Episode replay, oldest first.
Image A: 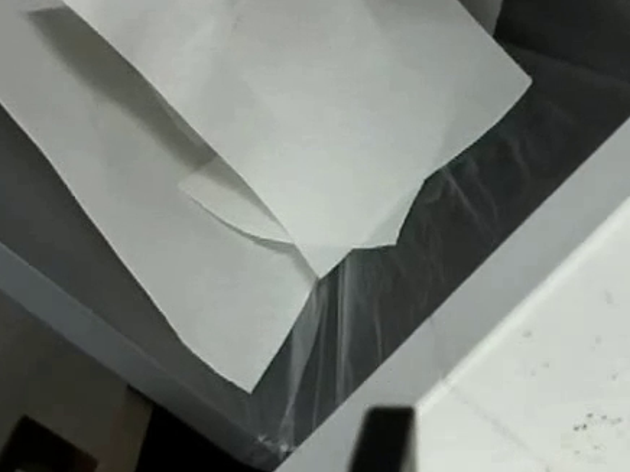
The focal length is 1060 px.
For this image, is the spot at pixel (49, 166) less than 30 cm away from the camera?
nope

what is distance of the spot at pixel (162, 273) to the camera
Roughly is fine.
approx. 65 cm

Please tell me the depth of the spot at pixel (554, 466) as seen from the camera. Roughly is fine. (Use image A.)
approx. 27 cm

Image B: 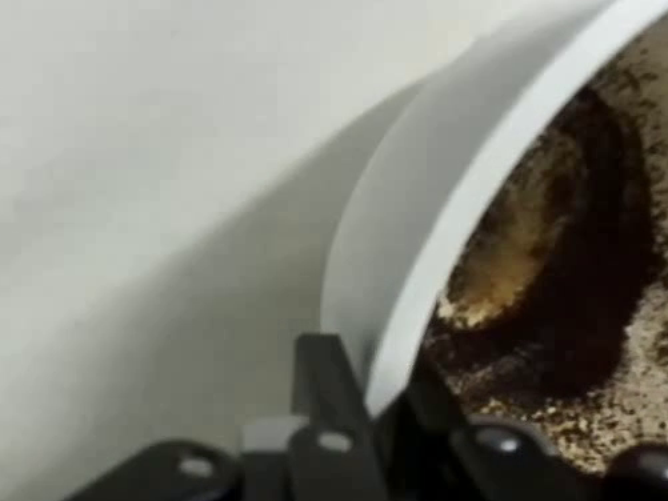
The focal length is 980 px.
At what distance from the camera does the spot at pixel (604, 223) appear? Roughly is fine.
approx. 22 cm

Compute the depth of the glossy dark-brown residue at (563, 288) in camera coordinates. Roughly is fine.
approx. 22 cm

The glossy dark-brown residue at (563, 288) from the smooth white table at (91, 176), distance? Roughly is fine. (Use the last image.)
approx. 10 cm

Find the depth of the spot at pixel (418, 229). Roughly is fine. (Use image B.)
approx. 15 cm

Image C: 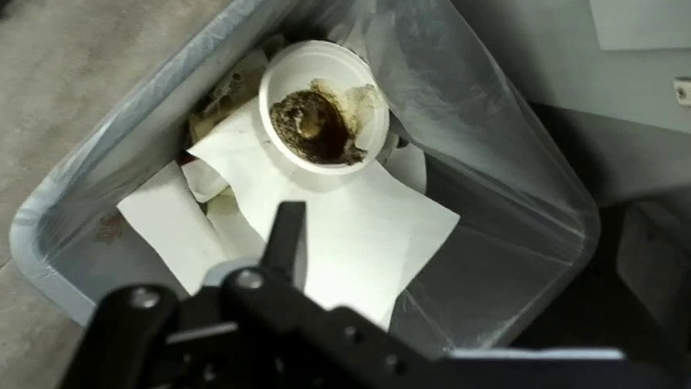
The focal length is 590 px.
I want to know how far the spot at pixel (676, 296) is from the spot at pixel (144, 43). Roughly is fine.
approx. 92 cm

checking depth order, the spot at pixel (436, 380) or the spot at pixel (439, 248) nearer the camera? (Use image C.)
the spot at pixel (436, 380)

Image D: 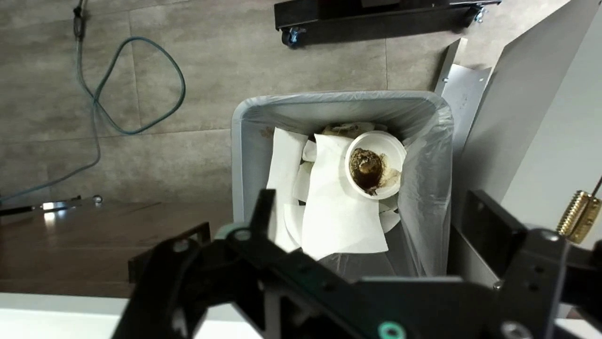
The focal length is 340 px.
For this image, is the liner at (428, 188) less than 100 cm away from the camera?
yep

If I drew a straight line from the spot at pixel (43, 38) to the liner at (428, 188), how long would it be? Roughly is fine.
approx. 156 cm

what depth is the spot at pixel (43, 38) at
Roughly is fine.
approx. 136 cm

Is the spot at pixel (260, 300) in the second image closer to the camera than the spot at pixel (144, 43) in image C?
yep

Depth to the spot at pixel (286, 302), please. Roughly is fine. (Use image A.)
approx. 68 cm

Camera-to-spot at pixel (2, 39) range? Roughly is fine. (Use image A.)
approx. 65 cm

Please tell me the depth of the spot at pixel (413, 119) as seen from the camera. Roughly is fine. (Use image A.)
approx. 67 cm

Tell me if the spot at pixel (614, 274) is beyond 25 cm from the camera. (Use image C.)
yep

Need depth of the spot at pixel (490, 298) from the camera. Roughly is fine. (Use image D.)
approx. 8 cm

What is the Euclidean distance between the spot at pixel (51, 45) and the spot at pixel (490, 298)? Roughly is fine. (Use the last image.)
approx. 172 cm

